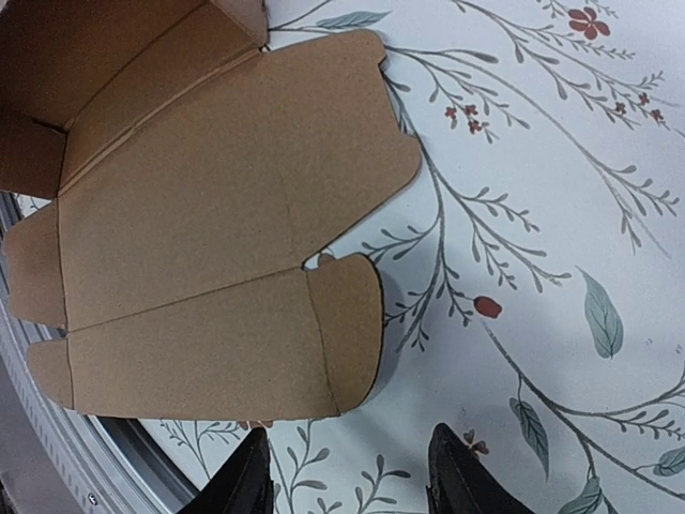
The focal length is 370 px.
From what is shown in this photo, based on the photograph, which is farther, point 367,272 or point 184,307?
point 184,307

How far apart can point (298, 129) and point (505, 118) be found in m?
0.07

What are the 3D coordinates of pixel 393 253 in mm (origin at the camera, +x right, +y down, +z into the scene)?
(15, 0, 110)

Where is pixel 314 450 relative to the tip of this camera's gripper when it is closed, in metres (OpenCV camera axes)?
(-0.012, 0.018, 0.025)

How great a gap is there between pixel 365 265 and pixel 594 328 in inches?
2.82

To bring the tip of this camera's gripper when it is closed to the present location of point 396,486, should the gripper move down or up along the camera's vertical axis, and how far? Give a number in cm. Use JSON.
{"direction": "down", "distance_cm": 2.6}

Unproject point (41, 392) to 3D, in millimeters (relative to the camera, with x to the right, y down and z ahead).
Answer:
(-246, 112, 211)

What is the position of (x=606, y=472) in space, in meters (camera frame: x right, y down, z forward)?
(0.083, 0.069, 0.080)

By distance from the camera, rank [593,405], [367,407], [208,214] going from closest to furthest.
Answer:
1. [593,405]
2. [367,407]
3. [208,214]

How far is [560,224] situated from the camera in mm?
91

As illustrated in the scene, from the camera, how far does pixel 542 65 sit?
9.2cm

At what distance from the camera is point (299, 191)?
0.12m

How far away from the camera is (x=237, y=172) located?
13.3 centimetres

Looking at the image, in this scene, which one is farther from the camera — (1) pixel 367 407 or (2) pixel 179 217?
(2) pixel 179 217

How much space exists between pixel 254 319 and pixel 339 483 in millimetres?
68

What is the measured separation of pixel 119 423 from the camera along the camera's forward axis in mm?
170

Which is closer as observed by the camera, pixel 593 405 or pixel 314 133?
pixel 593 405

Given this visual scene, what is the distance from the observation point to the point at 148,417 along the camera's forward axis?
0.15 m

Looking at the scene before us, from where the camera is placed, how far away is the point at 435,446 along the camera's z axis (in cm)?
8.2

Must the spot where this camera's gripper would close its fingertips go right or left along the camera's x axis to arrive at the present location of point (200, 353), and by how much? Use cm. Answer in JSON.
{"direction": "left", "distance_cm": 5.9}

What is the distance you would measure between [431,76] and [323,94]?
0.04m

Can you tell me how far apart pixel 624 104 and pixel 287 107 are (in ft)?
0.38

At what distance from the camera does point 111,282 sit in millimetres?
162

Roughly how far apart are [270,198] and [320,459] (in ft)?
0.31

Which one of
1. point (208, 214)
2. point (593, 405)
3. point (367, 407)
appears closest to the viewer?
point (593, 405)

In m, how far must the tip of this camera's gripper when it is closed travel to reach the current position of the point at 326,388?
0.02

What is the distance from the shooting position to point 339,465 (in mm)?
114
